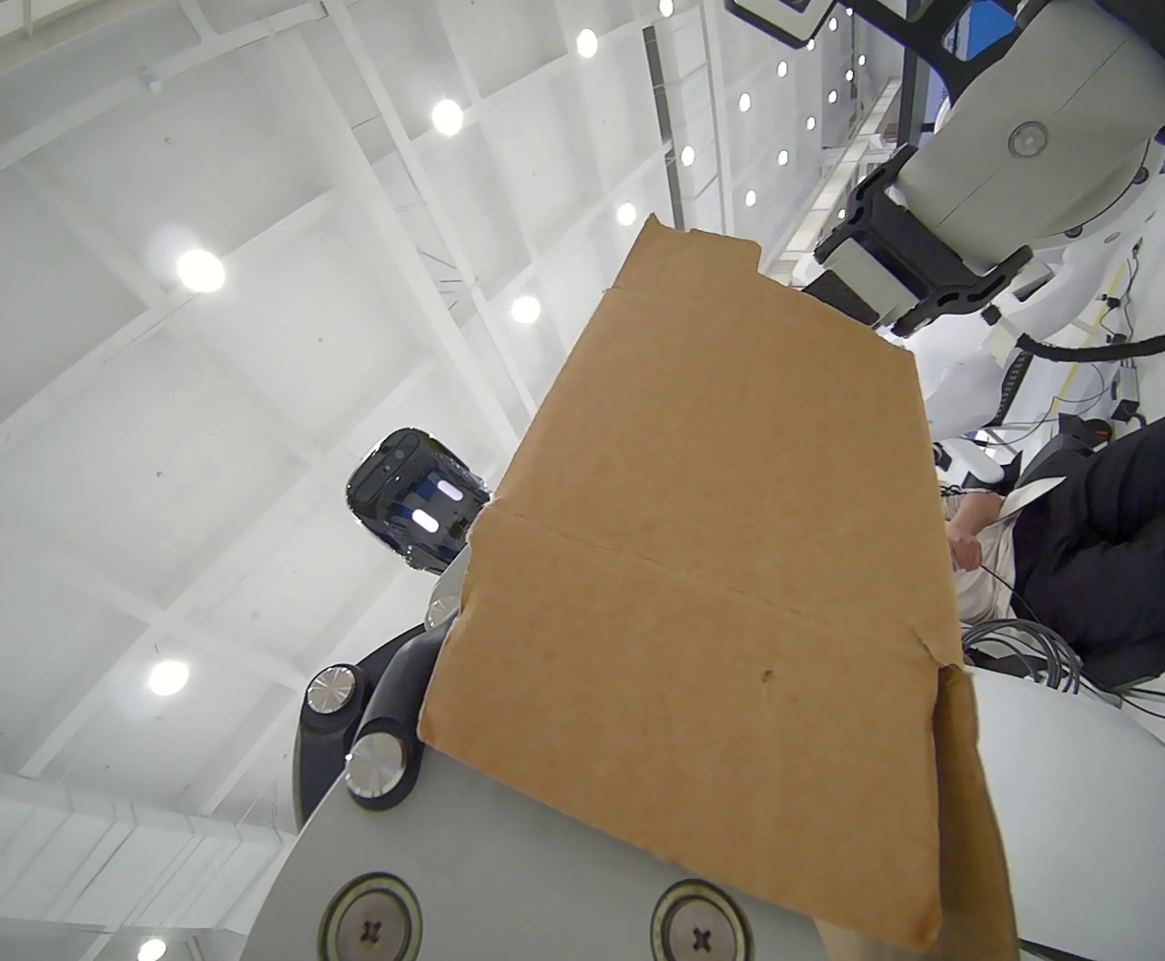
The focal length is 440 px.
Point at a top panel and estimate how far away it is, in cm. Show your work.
Position in the image: (728, 565)
Edges: (508, 471), (960, 652)
Apparent span = sqrt((960 - 508)**2 + (652 - 471)**2) = 487 px
Actual span ~ 7.9 cm
Depth = focal length * actual span / apparent span = 440 * 7.9 / 487 = 7.1 cm
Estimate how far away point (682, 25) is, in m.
4.31
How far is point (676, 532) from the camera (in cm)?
7.4
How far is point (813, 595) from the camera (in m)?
0.07
